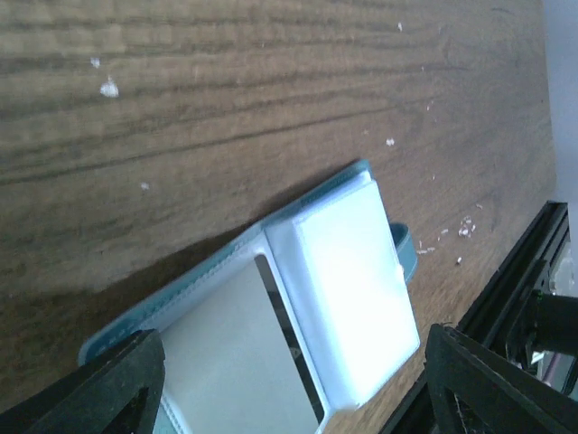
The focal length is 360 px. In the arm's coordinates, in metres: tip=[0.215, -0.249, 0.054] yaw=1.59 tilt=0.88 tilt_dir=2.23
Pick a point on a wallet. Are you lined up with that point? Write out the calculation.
Wallet: pixel (287, 327)
Going straight down, the gripper lands at: (222, 326)
Offset right in the image ≈ 0.032 m
Offset up in the image ≈ -0.007 m
Image right, in the arm's axes = (cos(yaw), sin(yaw)) = (cos(1.59), sin(1.59)) = (-0.019, 1.000)
Image up, in the arm's axes = (-sin(yaw), cos(yaw)) = (-1.000, -0.019)
Move = offset right × image right + offset up × image up = 0.032 × (-0.019, 1.000) + (-0.007) × (-1.000, -0.019) = (0.006, 0.032) m
Target = tip + move = (0.215, -0.249) + (0.006, 0.032) = (0.221, -0.217) m
Distance to move = √(0.006² + 0.032²) = 0.033 m
Lined up (within 0.02 m)? 0.033 ≥ 0.02, so no
